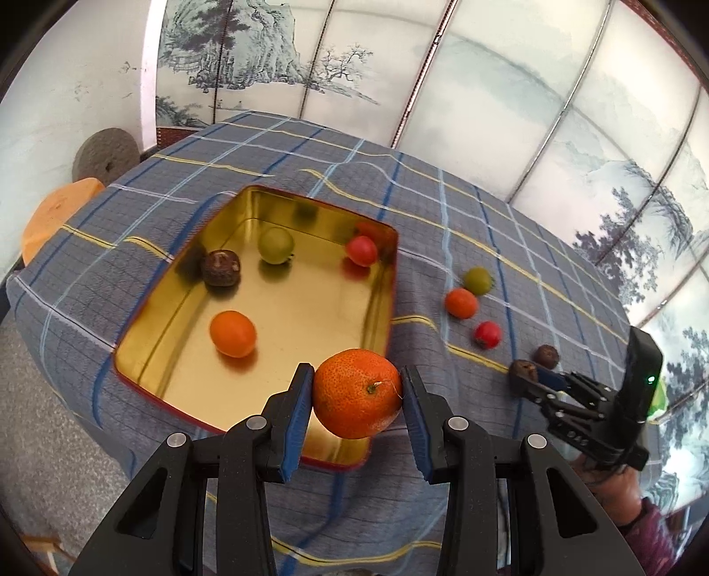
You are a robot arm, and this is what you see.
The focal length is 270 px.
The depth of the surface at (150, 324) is 164 mm.
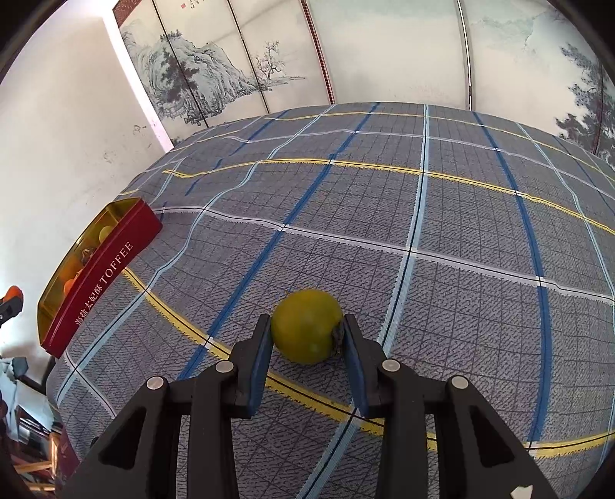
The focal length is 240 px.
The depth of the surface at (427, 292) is 128 mm.
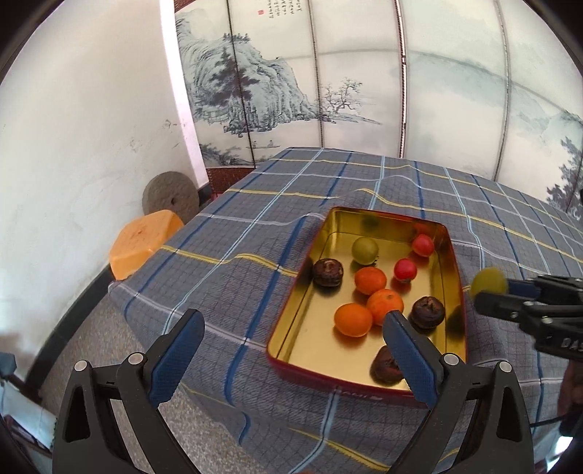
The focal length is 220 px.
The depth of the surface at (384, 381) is 175 mm.
